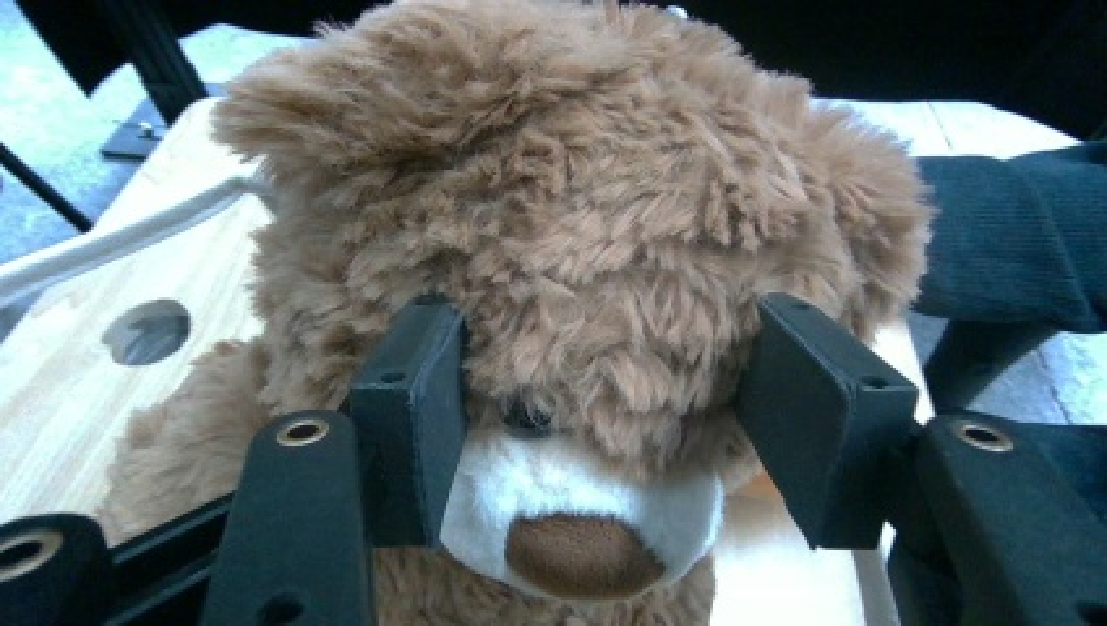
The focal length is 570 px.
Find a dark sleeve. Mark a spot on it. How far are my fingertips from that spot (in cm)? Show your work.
Where the fingertips would meet: pixel (601, 351), depth ≈ 11.4 cm
Dark sleeve: pixel (1019, 241), depth ≈ 36.1 cm
Ahead = object depth − fingertip depth = 36.1 − 11.4 = 24.7 cm
Right of the fingertips ≈ 29.0 cm
Down from the fingertips ≈ -5.4 cm
Straight-line distance = √(ahead² + right² + down²) = √(24.7² + 29.0² + (-5.4)²) = 38.5 cm
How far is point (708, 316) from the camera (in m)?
0.094
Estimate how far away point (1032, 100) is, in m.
1.249
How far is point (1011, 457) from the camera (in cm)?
6.5
